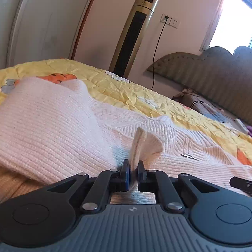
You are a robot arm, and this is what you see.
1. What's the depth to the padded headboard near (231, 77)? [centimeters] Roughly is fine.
105 cm
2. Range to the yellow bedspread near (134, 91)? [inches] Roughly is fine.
18 in
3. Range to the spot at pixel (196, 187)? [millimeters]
78 mm
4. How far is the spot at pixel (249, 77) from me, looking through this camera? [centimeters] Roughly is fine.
100 cm
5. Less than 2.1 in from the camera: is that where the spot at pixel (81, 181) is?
no
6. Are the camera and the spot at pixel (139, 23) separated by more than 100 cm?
no
